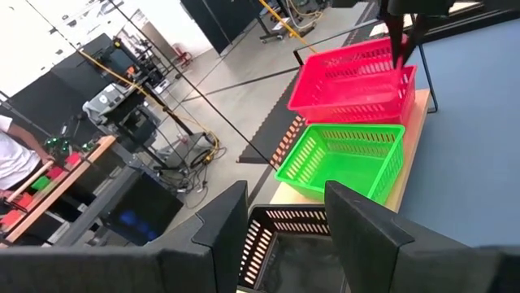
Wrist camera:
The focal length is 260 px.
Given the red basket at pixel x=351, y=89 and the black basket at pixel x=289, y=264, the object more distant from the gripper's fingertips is the red basket.
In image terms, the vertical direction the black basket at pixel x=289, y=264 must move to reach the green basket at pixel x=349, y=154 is up.
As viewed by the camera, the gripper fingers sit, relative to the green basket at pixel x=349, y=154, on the left.
